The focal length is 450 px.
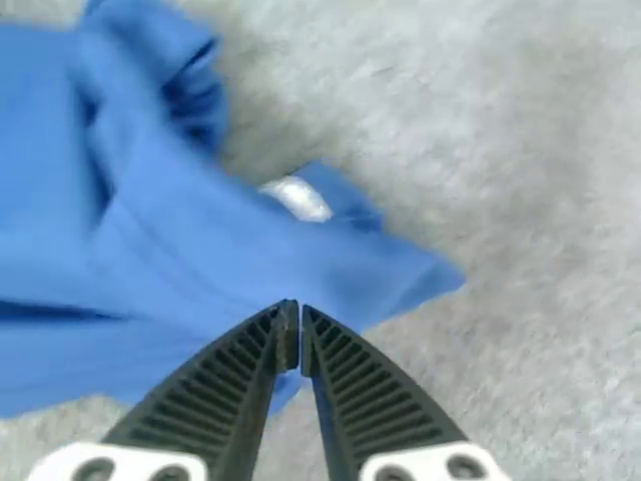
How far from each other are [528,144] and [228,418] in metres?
0.177

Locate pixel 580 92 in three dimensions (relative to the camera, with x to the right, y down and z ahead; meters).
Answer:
(0.112, -0.067, 0.203)

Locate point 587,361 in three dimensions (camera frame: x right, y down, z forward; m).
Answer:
(0.132, 0.062, 0.233)

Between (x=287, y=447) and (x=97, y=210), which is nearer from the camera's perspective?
(x=97, y=210)

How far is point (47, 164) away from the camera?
16.5cm

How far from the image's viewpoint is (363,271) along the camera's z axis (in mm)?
184

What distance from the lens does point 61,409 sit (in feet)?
0.622

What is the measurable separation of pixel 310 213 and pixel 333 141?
1.29 inches

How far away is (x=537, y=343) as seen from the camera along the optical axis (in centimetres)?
22.5

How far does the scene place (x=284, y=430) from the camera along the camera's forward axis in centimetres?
21.0

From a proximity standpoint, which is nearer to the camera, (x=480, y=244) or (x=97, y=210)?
(x=97, y=210)

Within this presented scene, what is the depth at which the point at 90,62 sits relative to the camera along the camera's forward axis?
160 mm

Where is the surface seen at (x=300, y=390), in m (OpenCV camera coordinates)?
(-0.013, 0.068, 0.207)

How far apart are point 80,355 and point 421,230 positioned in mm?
150

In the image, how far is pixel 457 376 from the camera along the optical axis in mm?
221

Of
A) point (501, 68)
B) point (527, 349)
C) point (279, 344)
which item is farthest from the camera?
point (527, 349)

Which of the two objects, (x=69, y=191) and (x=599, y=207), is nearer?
(x=69, y=191)

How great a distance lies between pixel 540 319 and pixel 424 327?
0.060 metres

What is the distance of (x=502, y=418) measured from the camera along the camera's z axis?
231 millimetres

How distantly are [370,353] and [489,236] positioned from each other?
0.121m

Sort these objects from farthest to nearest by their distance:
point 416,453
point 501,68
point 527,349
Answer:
1. point 527,349
2. point 501,68
3. point 416,453

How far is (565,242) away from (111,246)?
7.87 inches

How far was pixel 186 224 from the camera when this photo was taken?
17.0cm
